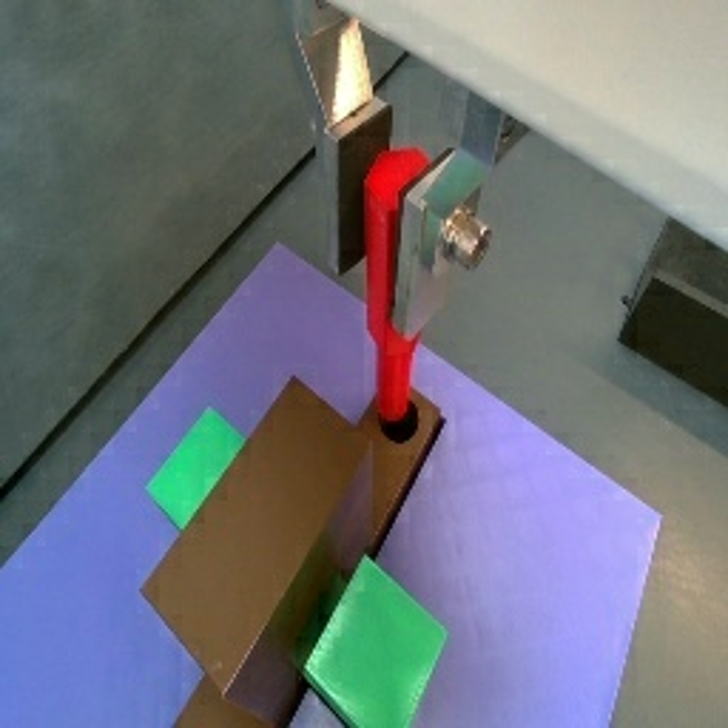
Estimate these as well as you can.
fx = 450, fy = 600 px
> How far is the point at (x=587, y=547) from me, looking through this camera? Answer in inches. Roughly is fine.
Roughly 8 in.
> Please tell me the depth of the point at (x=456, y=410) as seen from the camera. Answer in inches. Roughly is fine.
Roughly 9 in.
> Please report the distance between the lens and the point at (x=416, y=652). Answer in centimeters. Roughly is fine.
Roughly 13 cm.
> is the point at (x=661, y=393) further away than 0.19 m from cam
Yep.
